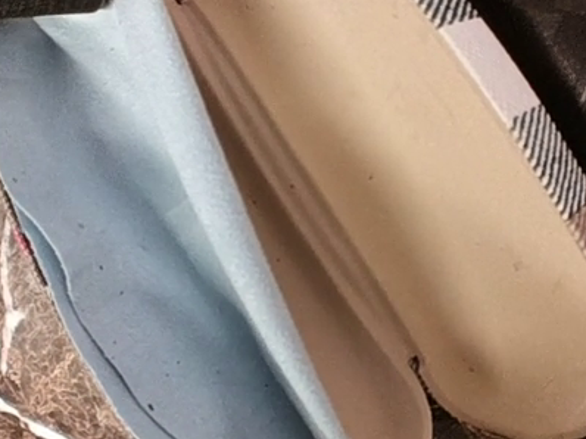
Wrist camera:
Tell me the distance between the pale blue cloth at (143,245) and the striped case at (482,245). Answer in a sentence.
In the real scene, the pale blue cloth at (143,245) and the striped case at (482,245) are separated by 2.7 inches, point to point.
Now determine: the striped case at (482,245) or pixel (392,416), which is farther from the camera? Answer in a sentence.
Measured from the camera, the farther of the striped case at (482,245) and pixel (392,416) is pixel (392,416).
Where along the depth axis is pixel (392,77), counting from the camera? Tell me briefly.
The depth of pixel (392,77) is 3.2 inches.
I wonder if pixel (299,81) is further away from the camera than pixel (519,22). (yes/no)
Yes
What depth does the camera see the pale blue cloth at (143,245) at? Answer in a sentence.
The distance from the camera to the pale blue cloth at (143,245) comes out to 4.1 inches.
How far off is pixel (467,282) from whoever took this picture? Answer in a sentence.
Seen from the camera, pixel (467,282) lies at a depth of 3.5 inches.
What's the range from the camera to pixel (496,343)? Tell me briefly.
Along the camera's viewing axis, pixel (496,343) is 3.5 inches out.
